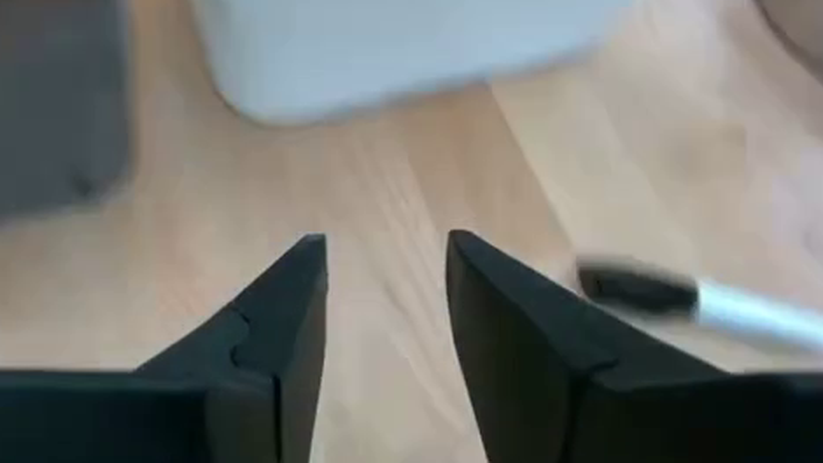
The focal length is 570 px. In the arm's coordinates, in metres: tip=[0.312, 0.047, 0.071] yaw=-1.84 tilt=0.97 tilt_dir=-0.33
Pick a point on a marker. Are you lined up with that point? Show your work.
Marker: pixel (711, 304)
Where the gripper would land if lowered straight down: (339, 361)
Error right in the picture: about 0.125 m
Error up in the picture: about 0.021 m
Picture right, in the arm's axes = (cos(yaw), sin(yaw)) = (cos(-1.84), sin(-1.84)) = (-0.266, -0.964)
Picture up, in the arm's axes = (-sin(yaw), cos(yaw)) = (0.964, -0.266)
Move = error right * picture right + error up * picture up = 0.125 * (-0.266, -0.964) + 0.021 * (0.964, -0.266) = (-0.013, -0.126) m
Goal = tip + move = (0.312, 0.047) + (-0.013, -0.126) = (0.299, -0.079) m
Length of the move = sqrt((-0.013)^2 + (-0.126)^2) = 0.127 m
Lined up (within 0.02 m)? 0.127 >= 0.02, so no
